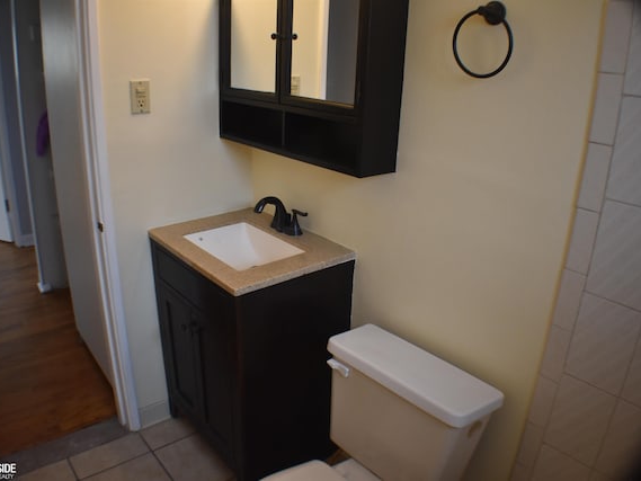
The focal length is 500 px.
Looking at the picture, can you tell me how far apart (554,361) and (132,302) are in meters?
1.47

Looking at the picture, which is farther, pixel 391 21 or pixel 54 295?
pixel 54 295

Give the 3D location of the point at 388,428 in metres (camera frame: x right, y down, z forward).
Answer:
(0.18, 0.50, 1.34)

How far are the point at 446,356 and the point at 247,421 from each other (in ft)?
2.20

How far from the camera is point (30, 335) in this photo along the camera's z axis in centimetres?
266

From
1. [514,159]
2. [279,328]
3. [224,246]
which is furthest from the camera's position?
[224,246]

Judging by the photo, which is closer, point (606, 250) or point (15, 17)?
point (606, 250)

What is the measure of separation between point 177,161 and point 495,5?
1.22 meters

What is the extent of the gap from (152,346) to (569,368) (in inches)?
60.2

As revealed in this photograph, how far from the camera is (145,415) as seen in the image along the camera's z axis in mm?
2071

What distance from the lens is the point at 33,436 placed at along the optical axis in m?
1.98

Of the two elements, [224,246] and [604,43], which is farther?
[224,246]

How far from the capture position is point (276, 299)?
1.56 m

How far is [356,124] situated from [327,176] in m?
0.40

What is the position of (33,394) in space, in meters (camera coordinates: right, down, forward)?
(-1.28, 0.69, 2.21)

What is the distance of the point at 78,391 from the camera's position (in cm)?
225

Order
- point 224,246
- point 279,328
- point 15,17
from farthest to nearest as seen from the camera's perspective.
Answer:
point 15,17 → point 224,246 → point 279,328

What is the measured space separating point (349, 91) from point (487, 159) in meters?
0.43

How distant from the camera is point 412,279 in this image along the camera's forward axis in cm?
153

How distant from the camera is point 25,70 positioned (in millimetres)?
2770

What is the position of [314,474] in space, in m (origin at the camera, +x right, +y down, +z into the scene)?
(-0.02, 0.64, 1.37)

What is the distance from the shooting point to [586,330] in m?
1.15

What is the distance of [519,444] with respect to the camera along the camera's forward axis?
134 cm
